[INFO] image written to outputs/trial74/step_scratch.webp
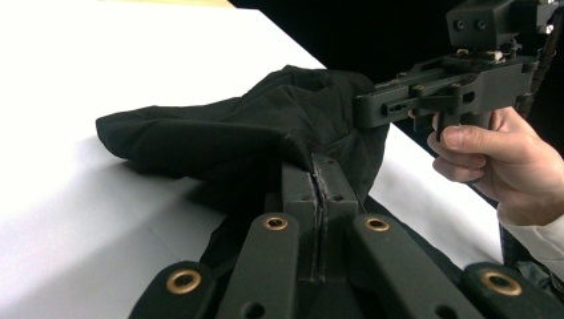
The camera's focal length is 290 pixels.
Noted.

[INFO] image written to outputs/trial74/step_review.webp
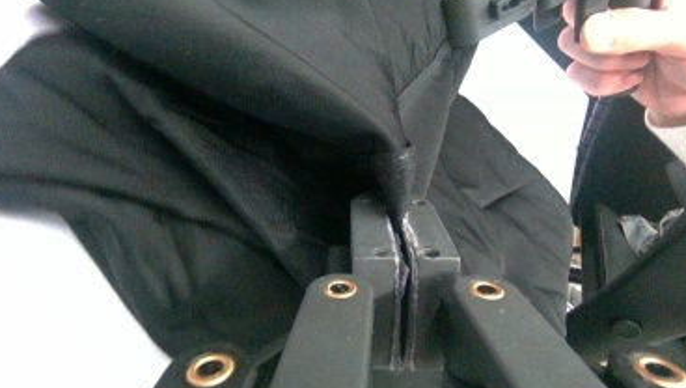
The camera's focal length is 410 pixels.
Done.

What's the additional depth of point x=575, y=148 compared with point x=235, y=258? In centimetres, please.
20.3 centimetres.
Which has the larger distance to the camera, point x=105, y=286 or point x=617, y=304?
Point x=617, y=304.
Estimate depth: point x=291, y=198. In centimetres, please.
12.2 centimetres.
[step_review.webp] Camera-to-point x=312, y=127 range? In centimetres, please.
11.1 centimetres.
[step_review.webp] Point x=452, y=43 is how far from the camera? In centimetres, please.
20.3 centimetres.
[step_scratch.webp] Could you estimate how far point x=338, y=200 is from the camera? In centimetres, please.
8.9 centimetres.
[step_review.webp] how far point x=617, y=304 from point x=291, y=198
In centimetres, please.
39.5 centimetres.
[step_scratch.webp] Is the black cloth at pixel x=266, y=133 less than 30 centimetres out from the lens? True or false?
True.
